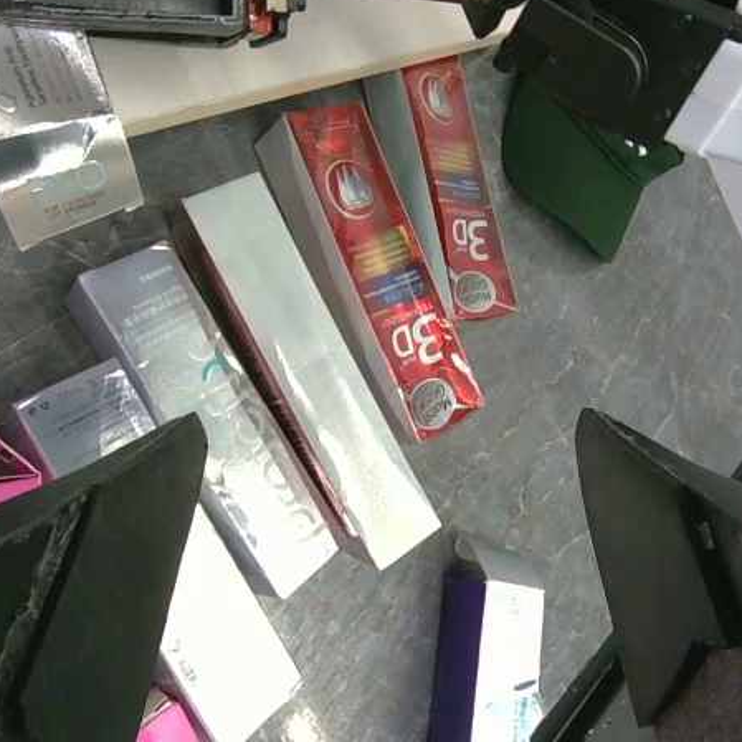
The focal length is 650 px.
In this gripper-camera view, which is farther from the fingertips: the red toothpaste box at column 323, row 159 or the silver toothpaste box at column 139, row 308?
The red toothpaste box.

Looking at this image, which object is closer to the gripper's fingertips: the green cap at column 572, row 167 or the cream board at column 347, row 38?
The cream board.

